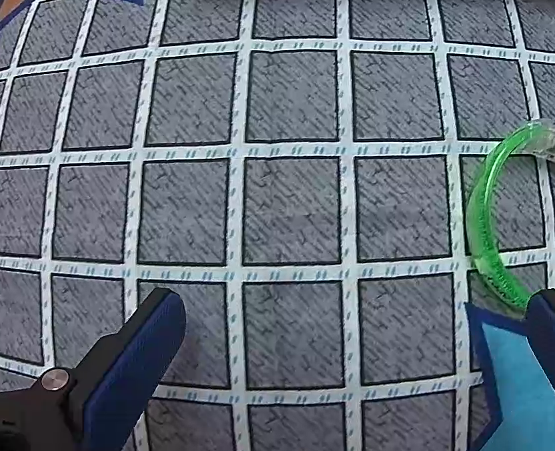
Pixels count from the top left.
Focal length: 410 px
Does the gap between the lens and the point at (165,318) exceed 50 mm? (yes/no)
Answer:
yes
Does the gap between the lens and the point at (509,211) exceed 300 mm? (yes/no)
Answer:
no
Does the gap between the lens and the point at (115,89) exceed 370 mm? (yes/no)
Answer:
no
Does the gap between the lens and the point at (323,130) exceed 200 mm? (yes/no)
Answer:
no
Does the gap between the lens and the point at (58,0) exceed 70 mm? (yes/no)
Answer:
yes
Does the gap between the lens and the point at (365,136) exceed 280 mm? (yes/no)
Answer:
no
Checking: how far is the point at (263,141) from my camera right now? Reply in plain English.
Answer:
From where the picture was taken, the point at (263,141) is about 145 mm away.
